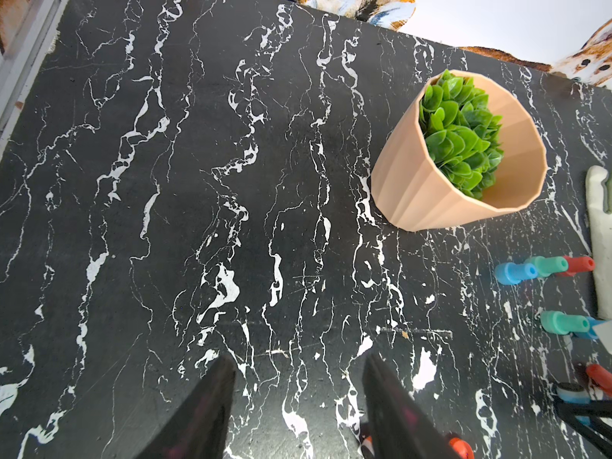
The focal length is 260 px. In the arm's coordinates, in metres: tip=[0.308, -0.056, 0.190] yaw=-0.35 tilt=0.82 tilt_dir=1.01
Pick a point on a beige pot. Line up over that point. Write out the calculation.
Beige pot: at (417, 198)
Spot straight below the gripper: (262, 337)
Gap right in the picture ≈ 0.132 m
Gap up in the picture ≈ 0.115 m
Picture right, in the arm's axes = (cos(yaw), sin(yaw)) = (cos(-0.35), sin(-0.35)) = (0.939, -0.343)
Picture up, in the arm's axes = (-sin(yaw), cos(yaw)) = (0.343, 0.939)
Move = gap right × picture right + gap up × picture up = 0.132 × (0.939, -0.343) + 0.115 × (0.343, 0.939) = (0.163, 0.063) m
Goal = tip + move = (0.308, -0.056) + (0.163, 0.063) = (0.471, 0.007) m
Length of the move = √(0.163² + 0.063²) = 0.175 m
Lined up before moving (within 0.02 m)? 0.175 ≥ 0.02, so no
